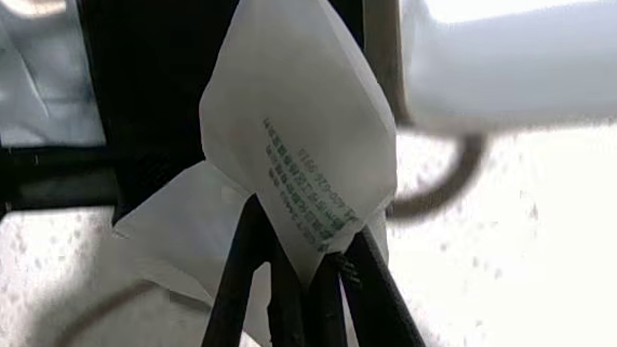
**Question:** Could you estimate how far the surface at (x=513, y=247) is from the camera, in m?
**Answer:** 0.269 metres from the camera.

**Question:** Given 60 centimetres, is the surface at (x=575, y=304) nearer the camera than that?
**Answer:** Yes.

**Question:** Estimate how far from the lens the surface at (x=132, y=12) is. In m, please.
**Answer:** It's 0.223 metres away.

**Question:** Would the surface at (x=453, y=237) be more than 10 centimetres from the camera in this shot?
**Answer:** Yes.

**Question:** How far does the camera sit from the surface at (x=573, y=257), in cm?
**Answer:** 27.0 centimetres from the camera.

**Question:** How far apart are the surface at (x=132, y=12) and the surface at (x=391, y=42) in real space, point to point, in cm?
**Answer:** My estimate is 8.5 centimetres.

